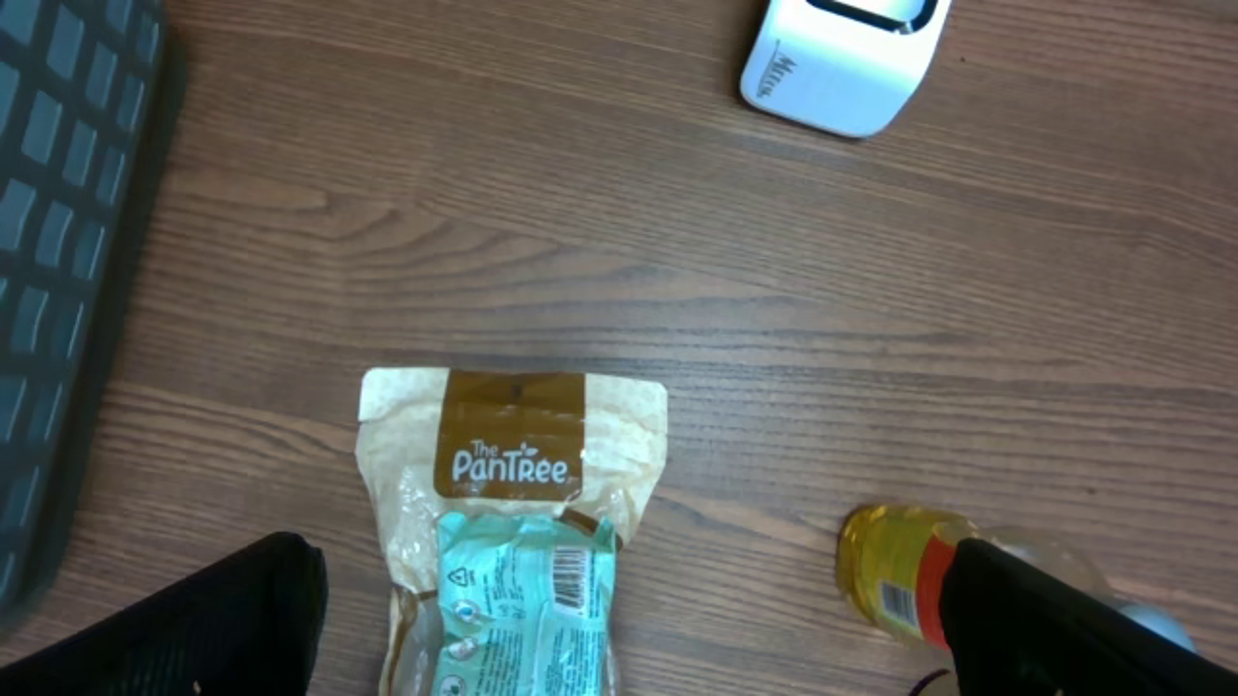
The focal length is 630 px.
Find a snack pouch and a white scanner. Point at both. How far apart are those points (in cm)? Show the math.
Snack pouch: pixel (513, 461), depth ≈ 29.6 cm
White scanner: pixel (840, 58), depth ≈ 32.3 cm
Difference in the image plane ≈ 26.1 cm
Depth difference = 32.3 − 29.6 = 2.7 cm
Total distance = √(difference in the image plane² + depth difference²) = √(26.1² + 2.7²) = 26.2 cm
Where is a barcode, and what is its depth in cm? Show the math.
Pixel: (569, 561)
Edge pixels: (570, 548), (570, 609)
Size in pixels = 609 − 548 = 61 px
Actual size ≈ 2.6 cm
Depth = focal length × actual size ÷ size in pixels = 630 × 2.6 ÷ 61 = 26.9 cm
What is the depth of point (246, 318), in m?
0.332
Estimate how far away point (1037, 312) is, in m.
0.373
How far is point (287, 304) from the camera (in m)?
0.335
